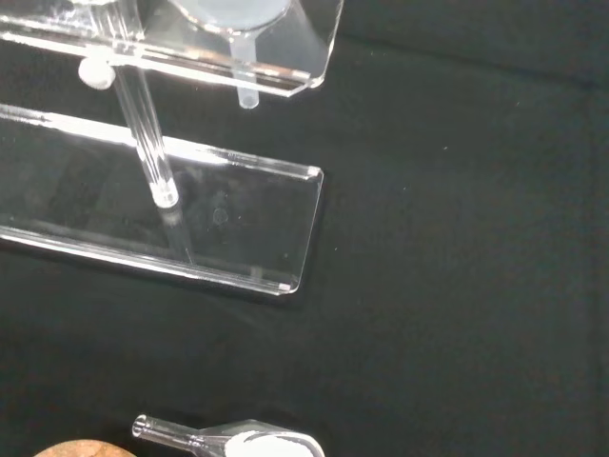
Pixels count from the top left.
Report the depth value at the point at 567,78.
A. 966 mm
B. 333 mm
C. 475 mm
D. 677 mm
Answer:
C.
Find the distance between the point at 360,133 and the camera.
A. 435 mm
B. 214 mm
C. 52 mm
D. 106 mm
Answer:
A.
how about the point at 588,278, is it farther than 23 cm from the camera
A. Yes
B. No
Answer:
A.
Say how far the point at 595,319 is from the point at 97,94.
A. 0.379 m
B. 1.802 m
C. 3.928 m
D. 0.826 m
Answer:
A.
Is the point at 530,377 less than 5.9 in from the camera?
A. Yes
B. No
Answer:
B.
